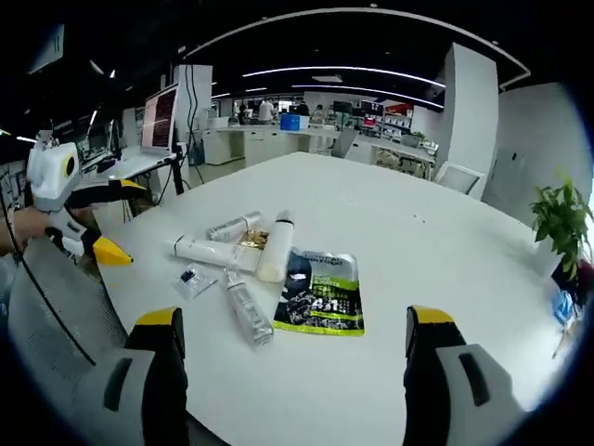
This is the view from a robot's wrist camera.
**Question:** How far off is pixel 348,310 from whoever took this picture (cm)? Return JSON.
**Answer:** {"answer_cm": 24}

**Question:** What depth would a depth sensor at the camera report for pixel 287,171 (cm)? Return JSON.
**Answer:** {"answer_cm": 78}

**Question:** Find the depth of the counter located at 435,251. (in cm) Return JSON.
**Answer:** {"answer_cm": 35}

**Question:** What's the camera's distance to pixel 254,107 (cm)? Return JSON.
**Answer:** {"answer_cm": 478}

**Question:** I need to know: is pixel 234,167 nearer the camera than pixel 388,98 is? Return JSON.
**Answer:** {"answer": true}

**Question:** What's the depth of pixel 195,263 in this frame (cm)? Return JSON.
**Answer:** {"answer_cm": 30}

